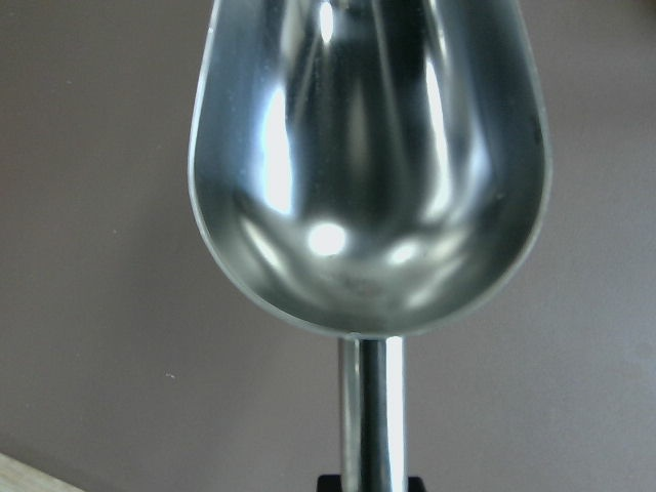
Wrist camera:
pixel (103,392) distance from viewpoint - 29.6 cm
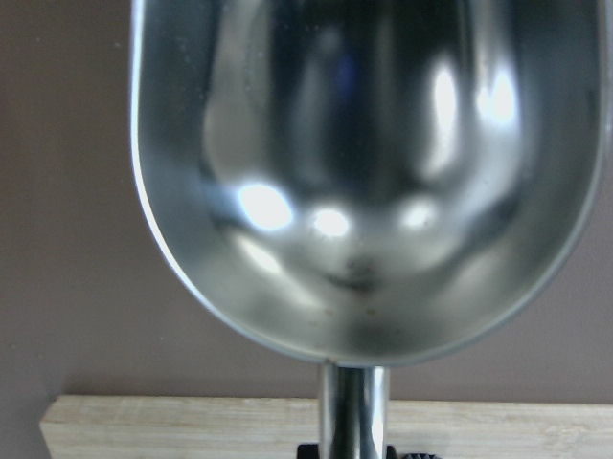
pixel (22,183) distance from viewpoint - 17.1 cm
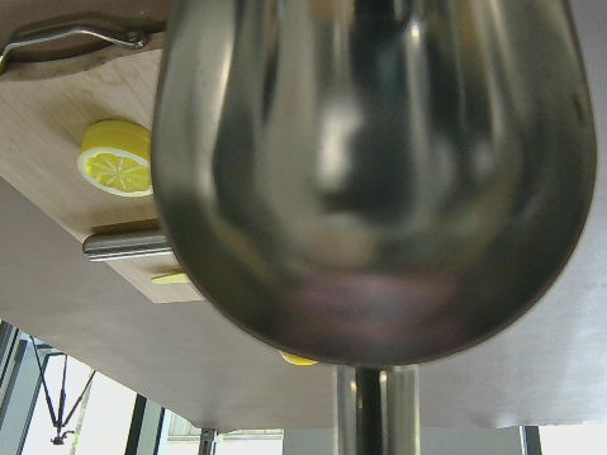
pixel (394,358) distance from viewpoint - 7.9 cm
